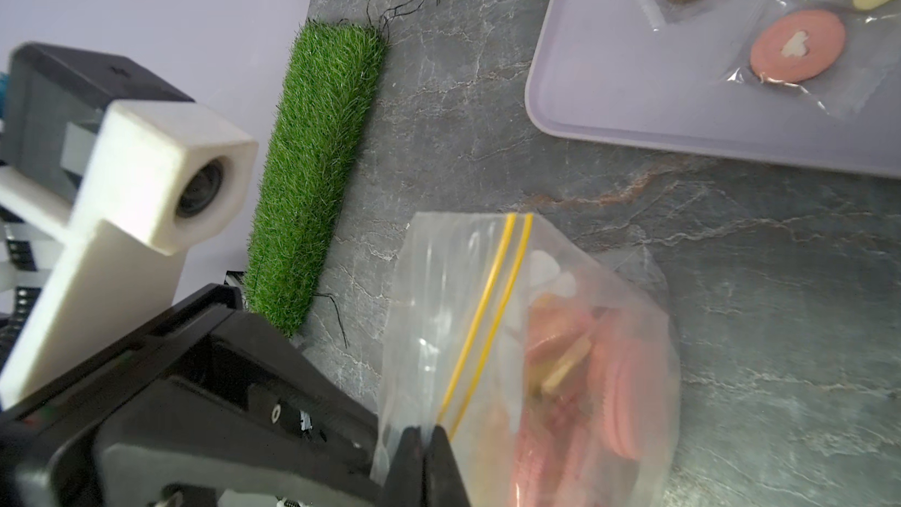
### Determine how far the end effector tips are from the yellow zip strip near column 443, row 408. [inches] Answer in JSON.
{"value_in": 0.6}

